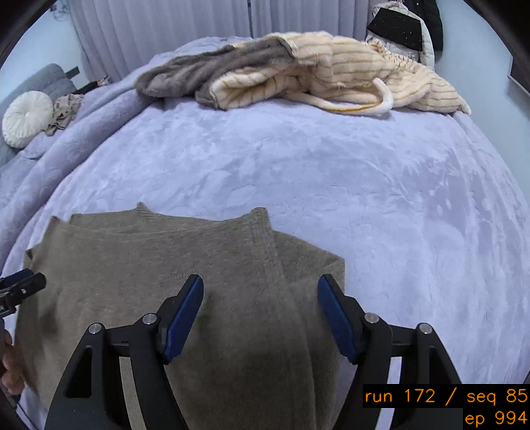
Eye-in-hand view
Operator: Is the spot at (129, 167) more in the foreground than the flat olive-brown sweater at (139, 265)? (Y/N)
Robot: N.
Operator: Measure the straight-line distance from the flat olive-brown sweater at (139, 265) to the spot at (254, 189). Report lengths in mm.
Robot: I'd say 127 millimeters.
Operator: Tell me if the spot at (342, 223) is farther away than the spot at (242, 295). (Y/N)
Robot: Y.
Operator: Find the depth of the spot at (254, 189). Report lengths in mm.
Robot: Maybe 181 millimeters.
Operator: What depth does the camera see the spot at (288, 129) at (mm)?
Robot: Its depth is about 211 millimeters.
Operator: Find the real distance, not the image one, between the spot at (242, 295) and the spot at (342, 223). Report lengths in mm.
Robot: The distance is about 98 millimeters.
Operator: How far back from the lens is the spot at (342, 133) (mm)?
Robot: 209 millimeters.
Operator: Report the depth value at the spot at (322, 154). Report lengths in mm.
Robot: 188 millimeters, roughly.
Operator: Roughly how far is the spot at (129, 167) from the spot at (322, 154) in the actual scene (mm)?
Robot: About 249 millimeters, straight-line.
